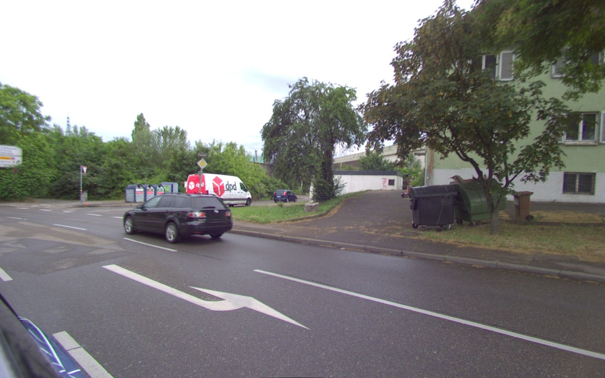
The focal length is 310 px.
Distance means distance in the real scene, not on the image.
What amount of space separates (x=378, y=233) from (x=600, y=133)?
48.6 feet

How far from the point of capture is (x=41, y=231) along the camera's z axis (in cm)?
1127

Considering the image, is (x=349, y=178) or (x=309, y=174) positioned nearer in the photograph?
(x=309, y=174)

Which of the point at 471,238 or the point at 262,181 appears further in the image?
the point at 262,181

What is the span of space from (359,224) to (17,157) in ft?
103

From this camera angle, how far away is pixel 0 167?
26593 mm

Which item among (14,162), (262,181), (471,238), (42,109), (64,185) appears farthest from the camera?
(262,181)

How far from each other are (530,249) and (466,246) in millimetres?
1347

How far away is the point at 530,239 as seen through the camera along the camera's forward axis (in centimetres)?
836

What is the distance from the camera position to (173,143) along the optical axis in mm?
44052

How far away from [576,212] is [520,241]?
4893mm

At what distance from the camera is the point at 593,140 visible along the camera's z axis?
534 inches

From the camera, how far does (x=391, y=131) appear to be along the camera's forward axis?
8936 millimetres

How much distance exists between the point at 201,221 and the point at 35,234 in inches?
266

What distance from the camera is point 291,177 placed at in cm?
1694

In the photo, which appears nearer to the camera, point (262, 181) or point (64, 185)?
point (64, 185)

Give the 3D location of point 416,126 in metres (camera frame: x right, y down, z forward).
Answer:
(3.27, -1.65, 8.66)

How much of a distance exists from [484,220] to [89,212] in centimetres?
2310

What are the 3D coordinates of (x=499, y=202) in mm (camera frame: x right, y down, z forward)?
(5760, 407, 8989)

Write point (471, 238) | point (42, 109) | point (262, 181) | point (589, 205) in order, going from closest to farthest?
point (471, 238) < point (589, 205) < point (42, 109) < point (262, 181)

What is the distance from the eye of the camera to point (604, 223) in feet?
28.8

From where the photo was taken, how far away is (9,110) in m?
31.5

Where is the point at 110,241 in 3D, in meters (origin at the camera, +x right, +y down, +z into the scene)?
(-5.63, 1.56, 9.44)
